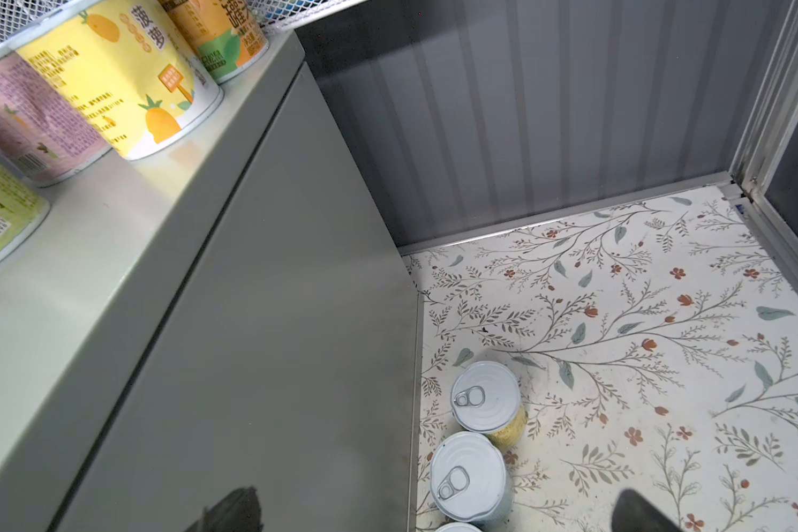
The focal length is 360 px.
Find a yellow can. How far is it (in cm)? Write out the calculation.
Pixel: (108, 50)
Edge pixels: (72, 105), (176, 28)
Apparent size = √((176 - 72)² + (105 - 28)²) = 129 px
Physical size ≈ 6.9 cm
Depth = focal length × physical size / apparent size = 360 × 6.9 / 129 = 19.3 cm
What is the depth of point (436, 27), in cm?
41.8
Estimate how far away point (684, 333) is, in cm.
41.4
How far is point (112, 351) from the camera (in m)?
0.130
